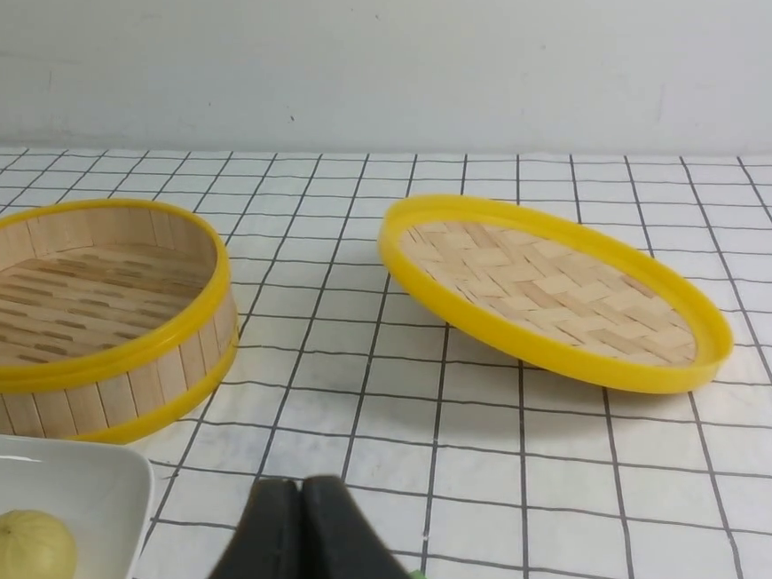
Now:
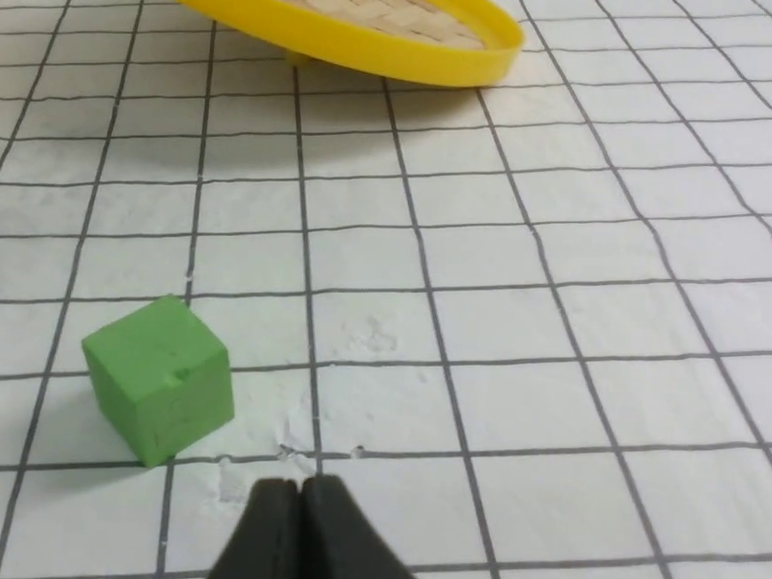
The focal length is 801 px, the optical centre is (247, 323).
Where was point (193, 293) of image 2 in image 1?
[428, 552]
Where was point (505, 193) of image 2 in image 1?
[707, 494]
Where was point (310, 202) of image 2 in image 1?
[529, 478]
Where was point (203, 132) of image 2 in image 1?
[439, 397]
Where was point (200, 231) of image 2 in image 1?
[434, 493]
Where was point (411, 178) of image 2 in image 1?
[621, 466]
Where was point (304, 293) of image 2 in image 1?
[522, 568]
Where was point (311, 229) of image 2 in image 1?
[530, 506]
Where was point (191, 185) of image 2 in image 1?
[428, 447]
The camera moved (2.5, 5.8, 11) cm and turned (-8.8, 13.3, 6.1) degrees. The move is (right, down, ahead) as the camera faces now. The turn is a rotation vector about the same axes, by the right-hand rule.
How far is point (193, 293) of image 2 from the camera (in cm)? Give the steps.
In image 1: (428, 552)
Lens distortion: small
Without the rotation = (428, 552) rotated by (8.8, -13.3, -6.1) degrees = (252, 409)
Shift in y = 409 - 293 = 116 px
Pixels from centre = 409 - 323 = 86 px
Depth = (focal length · move down - pixels from centre · move ahead) / shift = (801 · 5.8 - 86 · 11) / 116 = (4645.8 - 946) / 116 = 3699.8 / 116 = 31.9 cm
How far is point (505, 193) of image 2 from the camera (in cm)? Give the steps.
In image 1: (707, 494)
Lens distortion: small
Without the rotation = (707, 494) rotated by (8.8, -13.3, -6.1) degrees = (488, 323)
Shift in y = 323 - 193 = 130 px
Pixels from centre = 323 - 323 = 0 px
Depth = (focal length · move down - pixels from centre · move ahead) / shift = (801 · 5.8 - 0 · 11) / 130 = (4645.8 - 0) / 130 = 4645.8 / 130 = 35.7 cm
